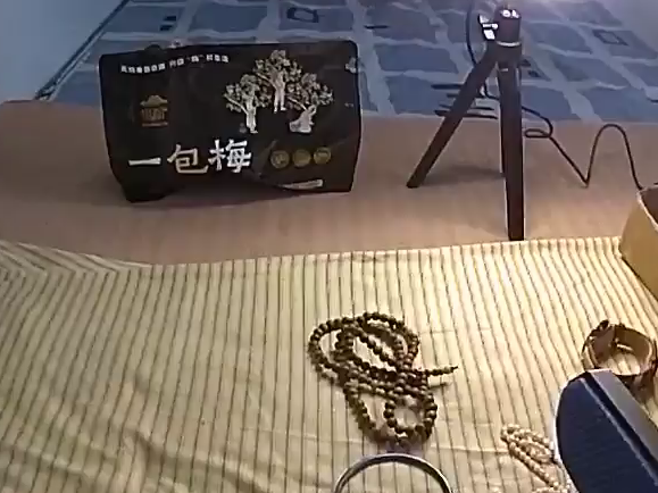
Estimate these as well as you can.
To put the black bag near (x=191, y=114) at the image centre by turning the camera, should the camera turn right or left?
Left

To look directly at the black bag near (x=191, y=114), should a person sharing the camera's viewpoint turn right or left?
Left

